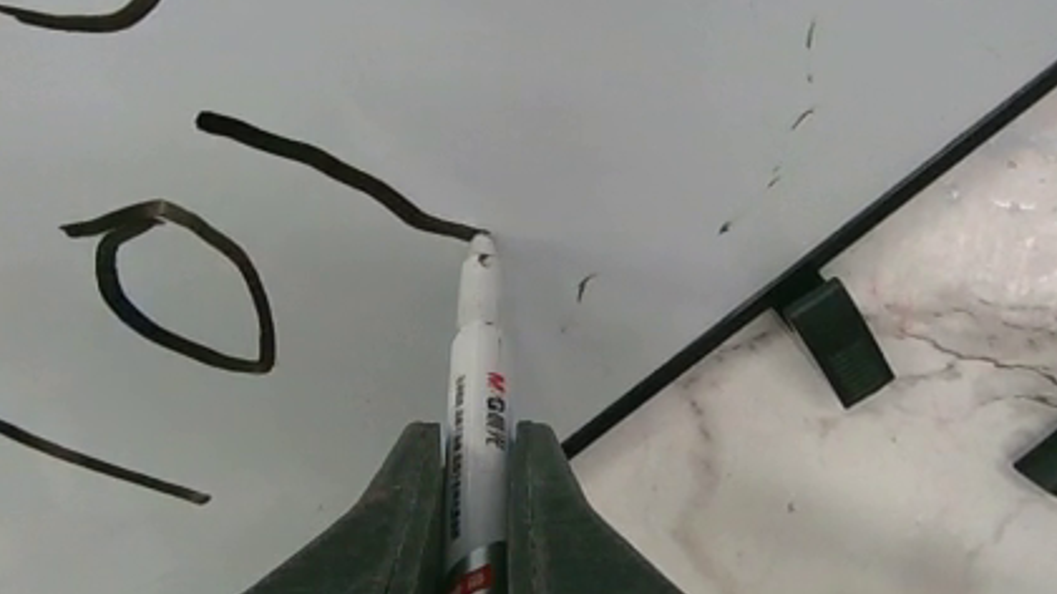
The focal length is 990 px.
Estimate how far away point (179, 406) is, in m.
0.19
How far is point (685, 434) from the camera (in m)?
0.24
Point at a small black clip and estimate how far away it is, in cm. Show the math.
Position in the image: (826, 313)
Opposite edges: (813, 359), (866, 325)
Apparent size = sqrt((866 - 813)^2 + (359 - 325)^2) = 63 px
True size ≈ 1.3 cm
Distance from the camera = focal length * true size / apparent size = 990 * 1.3 / 63 = 20.4 cm
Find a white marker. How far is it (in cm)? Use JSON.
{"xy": [479, 393], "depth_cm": 15.0}
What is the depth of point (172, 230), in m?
0.16
